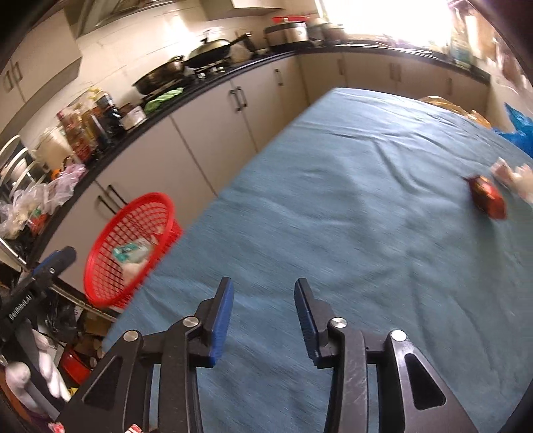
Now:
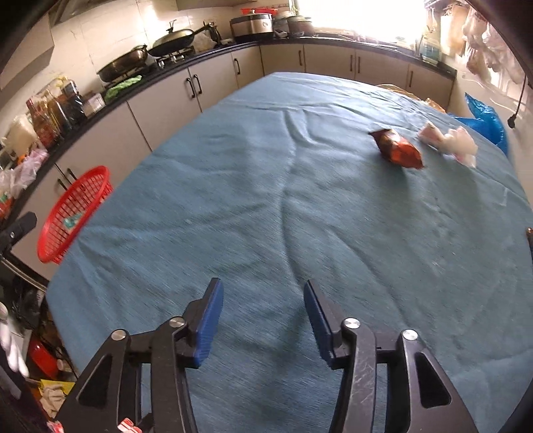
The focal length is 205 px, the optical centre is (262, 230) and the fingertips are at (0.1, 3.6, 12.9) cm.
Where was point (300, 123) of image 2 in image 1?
[395, 159]
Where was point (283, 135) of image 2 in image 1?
[385, 176]
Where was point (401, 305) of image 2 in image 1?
[490, 354]
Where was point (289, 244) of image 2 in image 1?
[422, 314]
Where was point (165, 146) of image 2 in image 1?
[248, 178]
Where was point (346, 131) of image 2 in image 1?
[437, 170]
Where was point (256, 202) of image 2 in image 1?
[385, 265]
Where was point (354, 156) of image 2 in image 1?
[453, 204]
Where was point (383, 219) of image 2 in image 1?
[481, 275]
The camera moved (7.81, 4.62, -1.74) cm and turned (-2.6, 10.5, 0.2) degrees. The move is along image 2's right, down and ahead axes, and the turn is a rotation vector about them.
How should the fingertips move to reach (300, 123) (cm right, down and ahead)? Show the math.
Same point in image 1: (395, 159)
Lens distortion: too large to triangulate
Depth by eye: about 25.3 cm
Right of the camera: about 5.2 cm
Down from the camera: about -14.8 cm
From the fingertips = (right, down, depth) - fingertips = (5.2, -14.8, 25.3) - (0.1, 3.6, 12.9) = (5.1, -18.4, 12.4) cm
Between the fingers? no
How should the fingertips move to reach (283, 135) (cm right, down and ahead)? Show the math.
Same point in image 1: (385, 176)
Lens distortion: too large to triangulate
Depth by eye: about 23.7 cm
Right of the camera: about 2.6 cm
Down from the camera: about -11.9 cm
From the fingertips = (right, down, depth) - fingertips = (2.6, -11.9, 23.7) - (0.1, 3.6, 12.9) = (2.5, -15.5, 10.8) cm
Between the fingers? no
